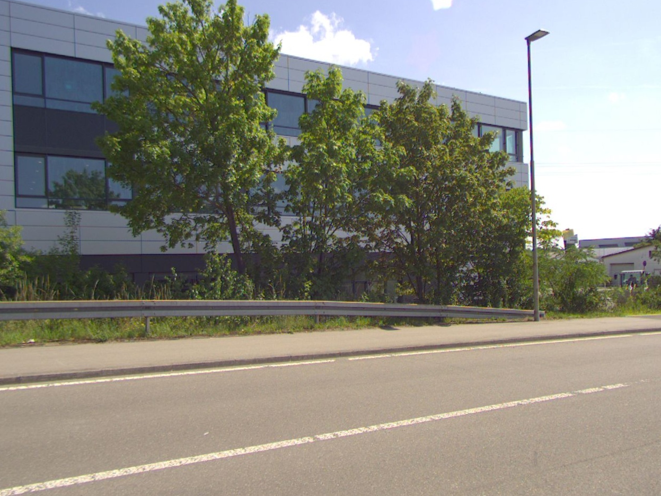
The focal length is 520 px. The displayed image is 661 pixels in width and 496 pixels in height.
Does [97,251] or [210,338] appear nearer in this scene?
[210,338]

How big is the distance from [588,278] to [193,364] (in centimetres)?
1644

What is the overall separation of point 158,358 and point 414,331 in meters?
6.13

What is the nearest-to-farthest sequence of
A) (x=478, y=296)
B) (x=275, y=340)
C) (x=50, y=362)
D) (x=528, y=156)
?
(x=50, y=362)
(x=275, y=340)
(x=528, y=156)
(x=478, y=296)

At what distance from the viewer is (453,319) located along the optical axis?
14.4 metres

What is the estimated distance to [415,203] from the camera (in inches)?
652

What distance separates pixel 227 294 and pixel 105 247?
1397 centimetres

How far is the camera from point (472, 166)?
1831cm

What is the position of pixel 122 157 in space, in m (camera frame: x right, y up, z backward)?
(-5.03, 2.10, -12.41)

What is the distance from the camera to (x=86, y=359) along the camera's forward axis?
7498mm

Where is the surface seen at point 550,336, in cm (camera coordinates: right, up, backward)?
(503, -196, -1232)

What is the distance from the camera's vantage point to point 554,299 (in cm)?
1976

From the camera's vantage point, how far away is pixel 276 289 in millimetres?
13412

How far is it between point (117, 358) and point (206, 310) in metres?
3.21

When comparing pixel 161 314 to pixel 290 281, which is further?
pixel 290 281

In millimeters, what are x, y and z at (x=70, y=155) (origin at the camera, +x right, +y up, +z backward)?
(-11829, 4064, -23147)

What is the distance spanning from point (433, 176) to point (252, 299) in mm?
6994

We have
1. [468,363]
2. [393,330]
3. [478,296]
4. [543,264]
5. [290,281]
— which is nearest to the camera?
[468,363]

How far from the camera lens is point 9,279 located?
10534 mm

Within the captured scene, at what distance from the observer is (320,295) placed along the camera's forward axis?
13872 millimetres

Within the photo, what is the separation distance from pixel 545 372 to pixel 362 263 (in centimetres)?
1006

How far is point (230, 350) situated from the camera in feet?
28.6

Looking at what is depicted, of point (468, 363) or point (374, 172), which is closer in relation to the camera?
point (468, 363)
